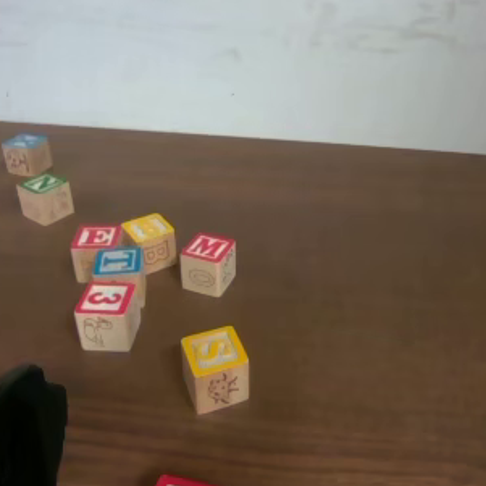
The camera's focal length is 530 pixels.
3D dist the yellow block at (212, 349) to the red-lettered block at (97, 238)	14 cm
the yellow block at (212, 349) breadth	3 cm
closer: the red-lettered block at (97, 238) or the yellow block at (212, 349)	the yellow block
